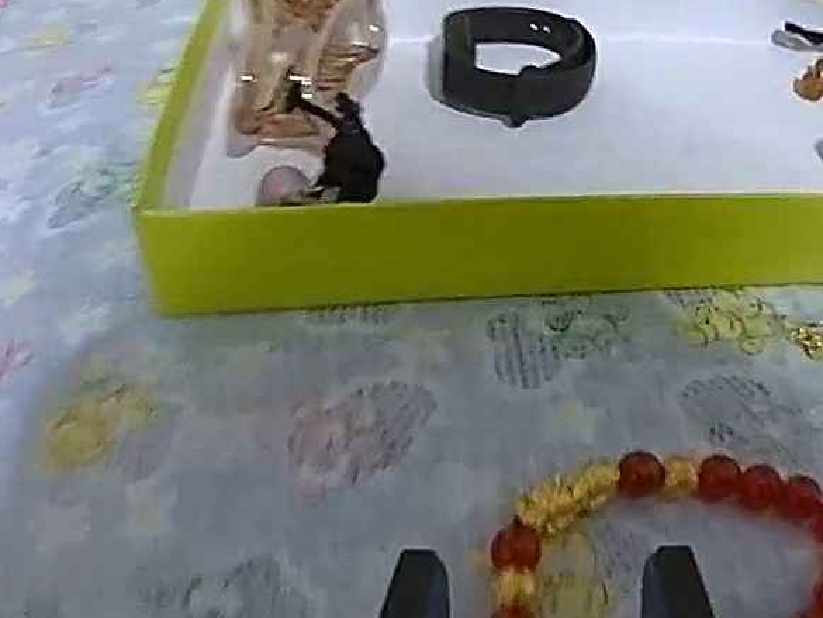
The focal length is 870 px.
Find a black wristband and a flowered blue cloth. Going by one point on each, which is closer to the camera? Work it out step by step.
Black wristband: pixel (540, 90), depth ~ 26.9 cm
Flowered blue cloth: pixel (64, 528), depth ~ 16.3 cm
Depths: 16.3 < 26.9
Answer: flowered blue cloth
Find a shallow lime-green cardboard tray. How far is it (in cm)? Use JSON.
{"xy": [501, 242], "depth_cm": 20.6}
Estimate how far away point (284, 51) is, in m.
0.232
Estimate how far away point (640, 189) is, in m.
0.256
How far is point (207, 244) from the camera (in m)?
0.192
